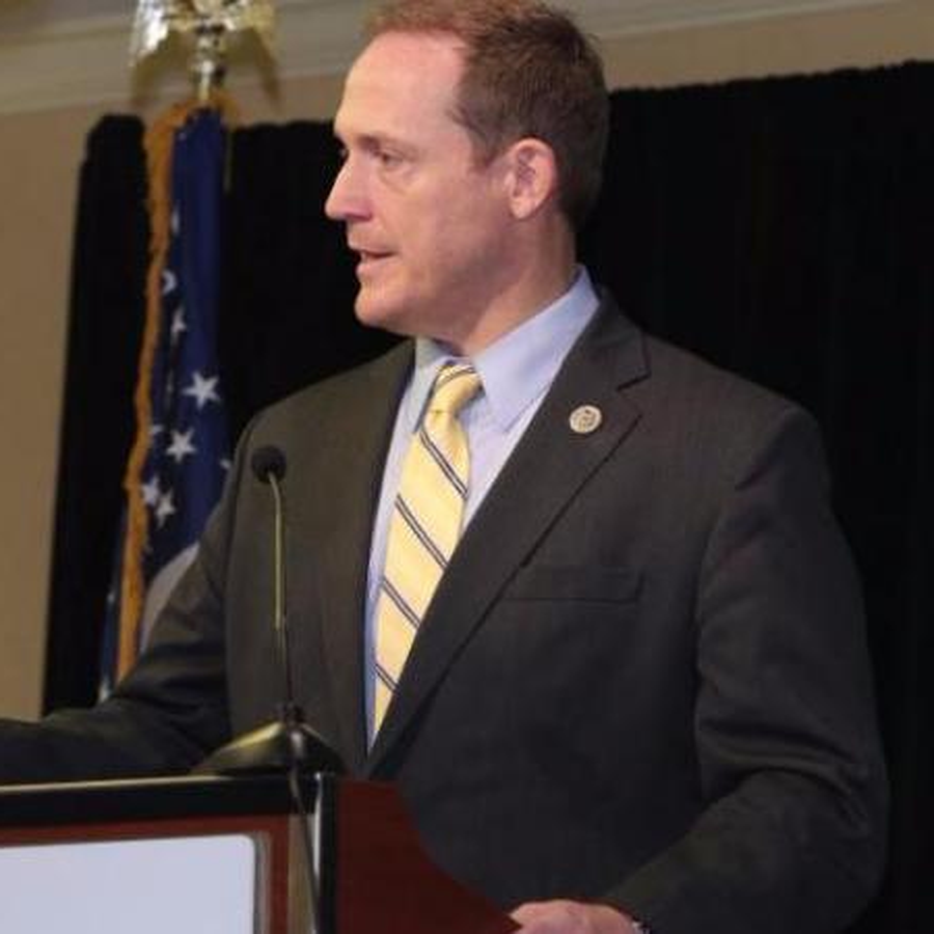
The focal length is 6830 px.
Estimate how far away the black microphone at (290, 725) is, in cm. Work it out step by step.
Edge pixels: (272, 447), (270, 773)
True size across the view ≈ 18.4 cm
Apparent size = √((272 − 270)² + (773 − 447)²) = 326 px
Depth = focal length × true size / apparent size = 6830 × 18.4 / 326 = 385.5 cm
